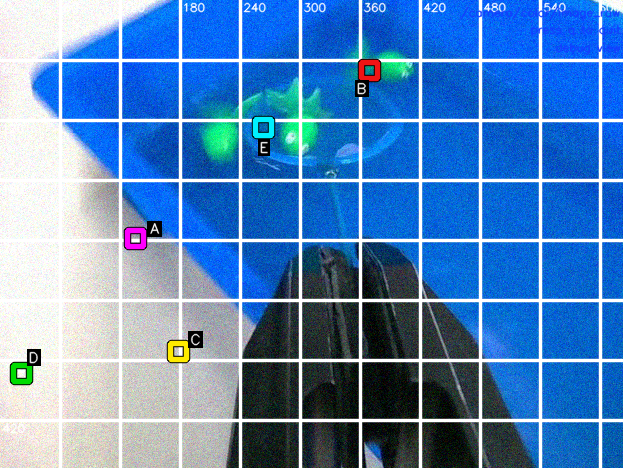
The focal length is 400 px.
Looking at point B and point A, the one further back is point B.
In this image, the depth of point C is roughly 7 inches.
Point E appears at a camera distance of 7 inches.
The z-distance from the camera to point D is 6 inches.
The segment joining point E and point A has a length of 3 inches.
